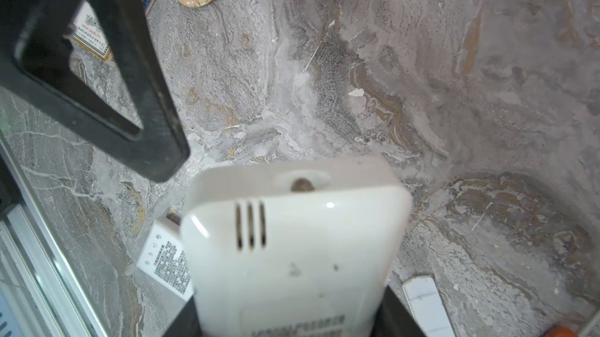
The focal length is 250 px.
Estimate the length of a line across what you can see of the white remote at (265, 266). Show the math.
Real size ≈ 4.8 cm
Edge pixels: (187, 266), (392, 266)
Apparent size = 392 − 187 = 205 px
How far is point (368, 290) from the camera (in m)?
0.063
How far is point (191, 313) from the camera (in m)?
0.073
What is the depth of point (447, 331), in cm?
20.4
